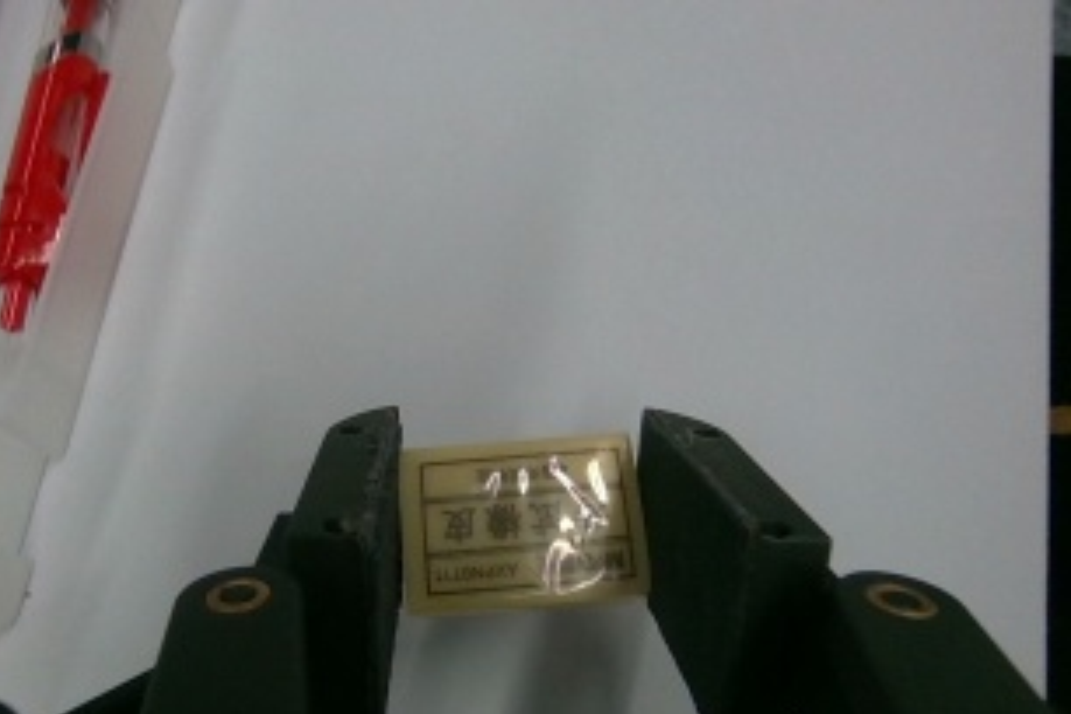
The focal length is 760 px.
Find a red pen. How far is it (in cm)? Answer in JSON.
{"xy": [64, 89], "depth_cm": 14.6}
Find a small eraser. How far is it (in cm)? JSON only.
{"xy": [523, 523], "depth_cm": 9.5}
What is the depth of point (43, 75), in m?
0.146
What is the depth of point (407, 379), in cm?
13.7
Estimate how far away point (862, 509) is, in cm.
12.7
